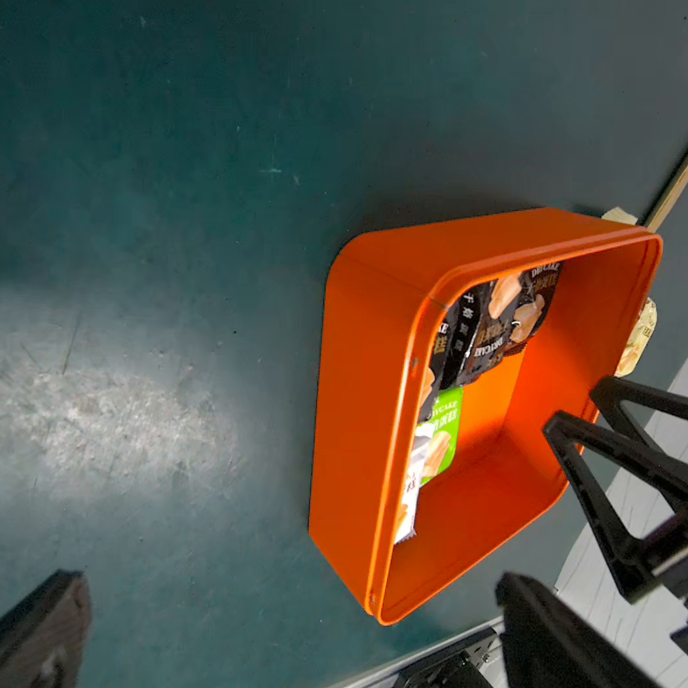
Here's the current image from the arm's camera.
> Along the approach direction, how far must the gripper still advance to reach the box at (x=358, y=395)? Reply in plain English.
Depth-wise, along the approach, the box at (x=358, y=395) lies in front of the fingers by 9.5 cm.
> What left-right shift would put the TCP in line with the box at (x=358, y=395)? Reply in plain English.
The left/right gap between the gripper fingers and the box at (x=358, y=395) measures 2.6 cm to the right.
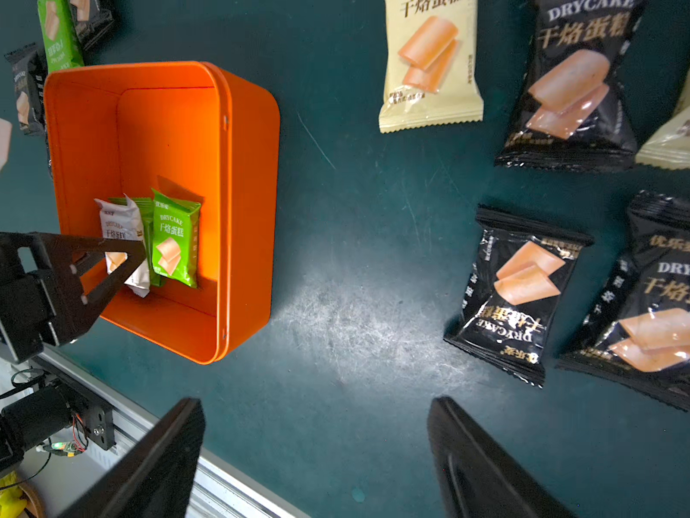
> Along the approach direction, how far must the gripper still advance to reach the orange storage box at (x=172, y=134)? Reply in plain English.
Depth-wise, along the approach, the orange storage box at (x=172, y=134) lies in front of the fingers by 21.6 cm.
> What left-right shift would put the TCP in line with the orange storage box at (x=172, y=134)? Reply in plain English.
The left/right gap between the gripper fingers and the orange storage box at (x=172, y=134) measures 12.6 cm to the left.
